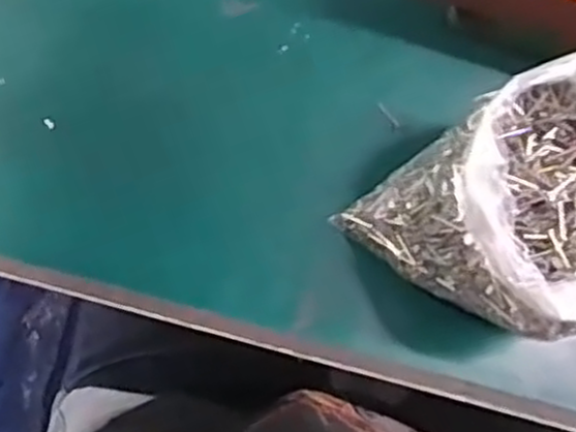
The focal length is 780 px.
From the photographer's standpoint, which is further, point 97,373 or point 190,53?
point 97,373

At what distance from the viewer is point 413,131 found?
461 millimetres

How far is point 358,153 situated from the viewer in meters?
0.460

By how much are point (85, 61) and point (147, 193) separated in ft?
0.282

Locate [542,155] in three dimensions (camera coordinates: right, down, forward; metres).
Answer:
(0.119, -0.030, 0.408)

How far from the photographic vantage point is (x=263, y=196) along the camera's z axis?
0.449m

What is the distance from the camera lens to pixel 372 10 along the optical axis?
47.0 centimetres

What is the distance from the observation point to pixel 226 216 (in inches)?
17.58

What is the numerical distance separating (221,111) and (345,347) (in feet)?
0.484

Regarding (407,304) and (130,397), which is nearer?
(407,304)

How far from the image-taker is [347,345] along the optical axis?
17.09 inches

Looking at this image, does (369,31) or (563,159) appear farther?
(369,31)

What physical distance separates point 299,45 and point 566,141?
0.488 feet

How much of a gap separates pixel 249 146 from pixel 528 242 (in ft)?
0.499

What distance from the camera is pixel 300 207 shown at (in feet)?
1.470

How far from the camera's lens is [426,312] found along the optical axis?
1.462 feet

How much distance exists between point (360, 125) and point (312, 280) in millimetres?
93

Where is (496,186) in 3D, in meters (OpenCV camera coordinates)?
(0.090, -0.014, 0.373)

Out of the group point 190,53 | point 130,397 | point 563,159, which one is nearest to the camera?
point 563,159

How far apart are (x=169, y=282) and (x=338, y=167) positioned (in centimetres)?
11.6

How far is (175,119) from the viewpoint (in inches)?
17.58

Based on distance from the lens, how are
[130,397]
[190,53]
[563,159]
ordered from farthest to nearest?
[130,397] > [190,53] > [563,159]

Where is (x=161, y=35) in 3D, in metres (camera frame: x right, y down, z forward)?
(-0.073, -0.105, 0.448)
